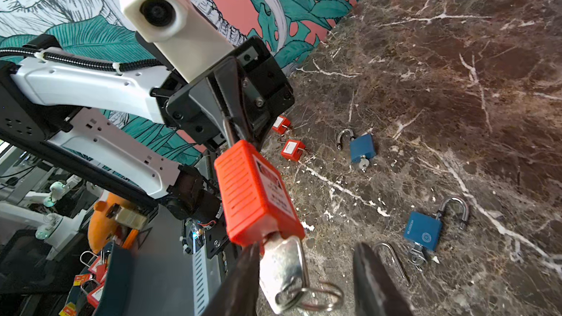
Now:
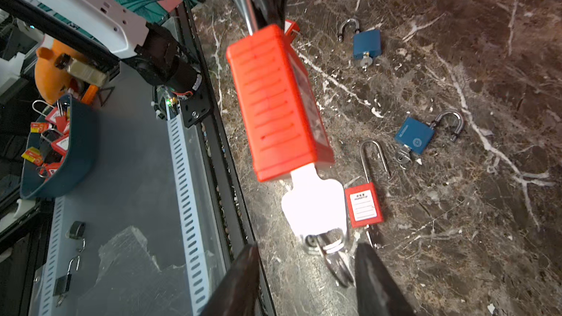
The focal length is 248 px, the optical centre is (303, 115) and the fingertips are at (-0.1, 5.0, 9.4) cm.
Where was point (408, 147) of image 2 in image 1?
[419, 244]
